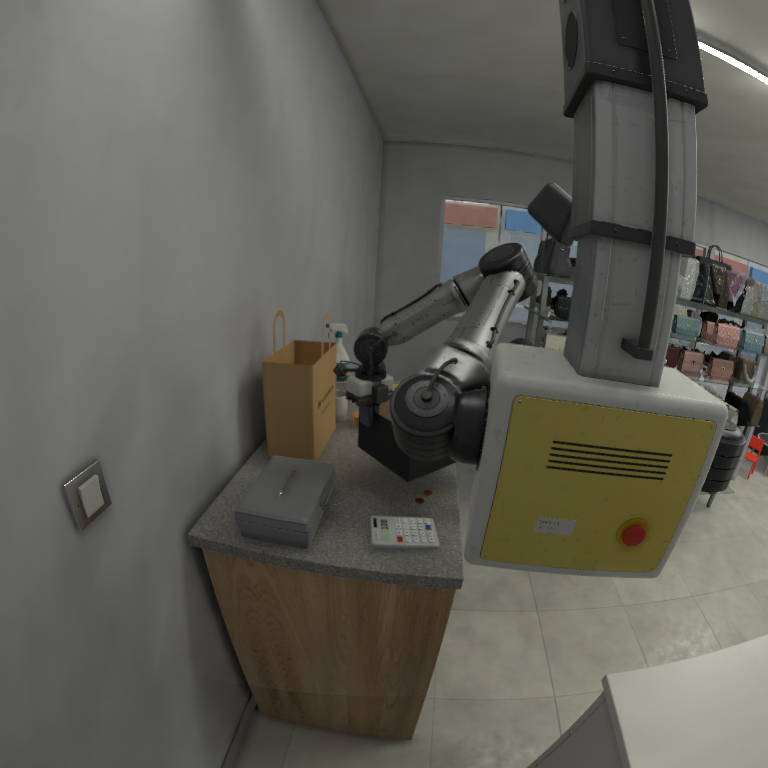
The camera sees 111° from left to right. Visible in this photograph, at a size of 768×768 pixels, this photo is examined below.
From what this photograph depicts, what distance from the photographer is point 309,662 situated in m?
0.880

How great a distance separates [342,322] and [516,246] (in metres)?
1.681

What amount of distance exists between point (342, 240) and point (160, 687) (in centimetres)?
210.2

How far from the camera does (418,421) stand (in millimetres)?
517

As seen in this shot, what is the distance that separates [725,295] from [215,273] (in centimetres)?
272.4

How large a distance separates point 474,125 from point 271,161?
7.258 ft

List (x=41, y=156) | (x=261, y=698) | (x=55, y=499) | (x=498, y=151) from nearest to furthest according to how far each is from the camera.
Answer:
(x=41, y=156) → (x=55, y=499) → (x=261, y=698) → (x=498, y=151)

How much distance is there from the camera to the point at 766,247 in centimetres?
283.5

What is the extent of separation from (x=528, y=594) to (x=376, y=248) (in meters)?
2.955

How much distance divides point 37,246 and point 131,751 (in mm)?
934

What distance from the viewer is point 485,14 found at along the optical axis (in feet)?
3.471

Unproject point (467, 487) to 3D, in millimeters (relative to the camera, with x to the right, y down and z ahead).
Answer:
(589, 730, 2699)

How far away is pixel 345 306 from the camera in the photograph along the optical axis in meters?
2.356

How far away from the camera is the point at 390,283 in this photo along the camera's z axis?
3.573m

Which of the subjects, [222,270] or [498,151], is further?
[498,151]

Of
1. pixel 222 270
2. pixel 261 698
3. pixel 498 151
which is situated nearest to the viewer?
pixel 222 270

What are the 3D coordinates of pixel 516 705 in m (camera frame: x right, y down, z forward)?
(0.520, 1.262, 1.140)

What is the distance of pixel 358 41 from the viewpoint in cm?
137.7

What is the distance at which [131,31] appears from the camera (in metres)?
0.364

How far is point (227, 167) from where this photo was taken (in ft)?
2.618

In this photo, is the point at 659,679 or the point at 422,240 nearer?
the point at 659,679

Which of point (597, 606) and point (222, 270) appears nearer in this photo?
point (222, 270)

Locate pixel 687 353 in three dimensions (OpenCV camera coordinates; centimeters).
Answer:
(189.1, -19.0, 197.1)
